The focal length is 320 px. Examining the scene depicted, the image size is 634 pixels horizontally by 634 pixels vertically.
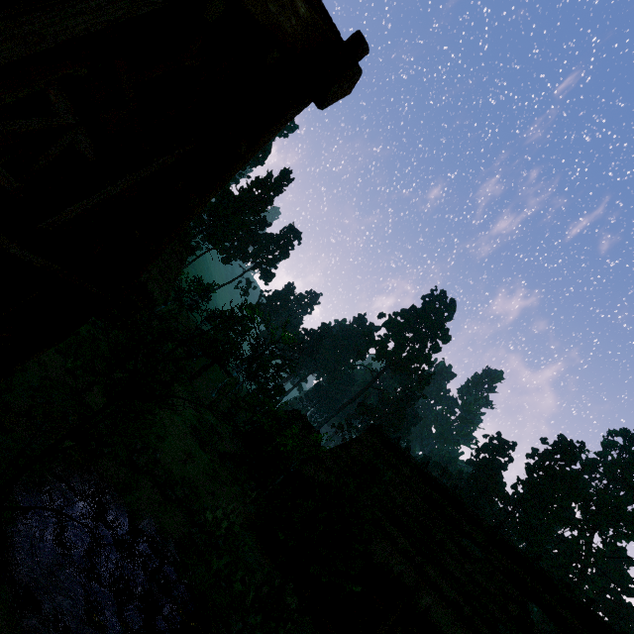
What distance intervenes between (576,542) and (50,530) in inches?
2914

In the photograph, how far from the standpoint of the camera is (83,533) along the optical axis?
8008 millimetres

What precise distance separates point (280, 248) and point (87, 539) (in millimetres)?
66313

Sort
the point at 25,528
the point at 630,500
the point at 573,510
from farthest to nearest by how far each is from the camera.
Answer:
1. the point at 573,510
2. the point at 630,500
3. the point at 25,528

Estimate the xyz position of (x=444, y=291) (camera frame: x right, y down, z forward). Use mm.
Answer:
(31196, -6191, 77688)

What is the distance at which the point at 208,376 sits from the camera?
171ft

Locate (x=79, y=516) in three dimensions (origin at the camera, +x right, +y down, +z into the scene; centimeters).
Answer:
(-611, 514, 816)

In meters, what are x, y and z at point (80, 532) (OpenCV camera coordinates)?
(-5.92, 5.40, 7.94)

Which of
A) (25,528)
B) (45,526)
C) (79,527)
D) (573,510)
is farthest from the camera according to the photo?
(573,510)

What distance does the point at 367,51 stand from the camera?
383 cm

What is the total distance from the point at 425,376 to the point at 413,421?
45.8ft

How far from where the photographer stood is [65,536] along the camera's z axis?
24.5 feet

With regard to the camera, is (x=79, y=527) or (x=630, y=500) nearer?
(x=79, y=527)

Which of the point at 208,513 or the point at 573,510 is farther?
the point at 573,510

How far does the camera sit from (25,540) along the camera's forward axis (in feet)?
20.5

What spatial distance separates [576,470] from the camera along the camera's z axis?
6109cm

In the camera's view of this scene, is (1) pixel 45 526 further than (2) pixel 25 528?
Yes

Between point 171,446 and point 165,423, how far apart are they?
4.46 ft

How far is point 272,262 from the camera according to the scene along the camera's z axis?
229ft

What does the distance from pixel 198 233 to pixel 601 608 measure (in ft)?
358

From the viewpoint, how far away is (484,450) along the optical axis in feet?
224

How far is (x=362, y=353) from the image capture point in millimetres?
71062

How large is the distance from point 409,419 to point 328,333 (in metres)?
27.6
